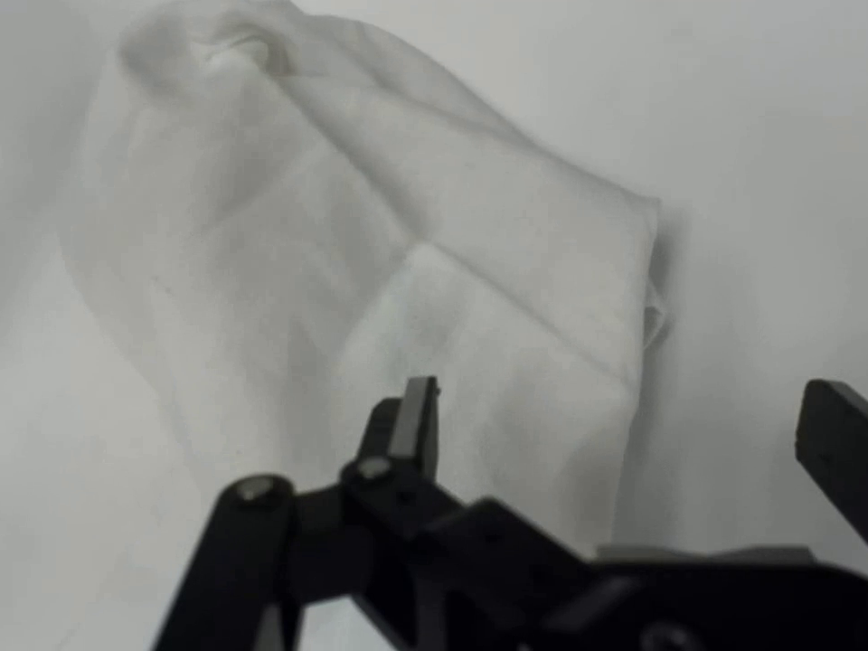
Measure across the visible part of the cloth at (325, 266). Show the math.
True size ≈ 19.8 cm
Edge pixels: (61, 202), (644, 344)
Size in pixels = √((644 − 61)² + (344 − 202)²) = 600 px
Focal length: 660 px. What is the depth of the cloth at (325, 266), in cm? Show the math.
Distance from the camera = focal length × true size / size in pixels = 660 × 19.8 / 600 = 21.8 cm
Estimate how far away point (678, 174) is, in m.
0.25
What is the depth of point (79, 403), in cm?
30.1
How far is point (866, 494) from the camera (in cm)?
13.4
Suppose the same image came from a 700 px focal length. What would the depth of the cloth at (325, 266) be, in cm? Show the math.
Distance from the camera = focal length × true size / size in pixels = 700 × 19.8 / 600 = 23.1 cm
